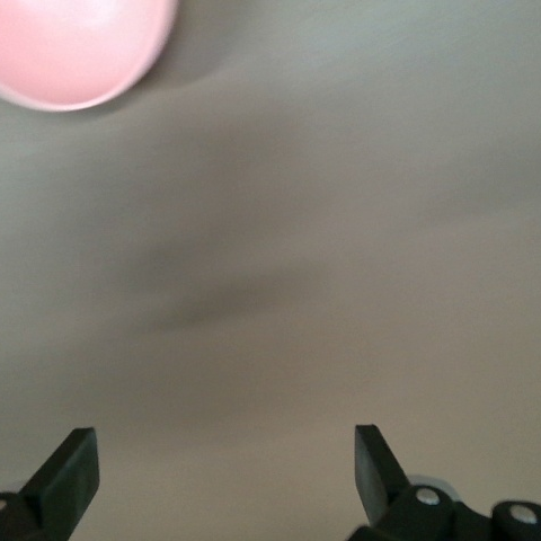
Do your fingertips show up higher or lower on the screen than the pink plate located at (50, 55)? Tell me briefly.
In the camera image, the fingertips appear lower than the pink plate located at (50, 55).
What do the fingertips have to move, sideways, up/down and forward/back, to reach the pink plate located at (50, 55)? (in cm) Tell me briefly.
11.7cm left, 18.1cm up and 12.8cm forward in the hand's frame.
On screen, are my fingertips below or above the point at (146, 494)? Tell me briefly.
The fingertips appear above the point at (146, 494) in the image.
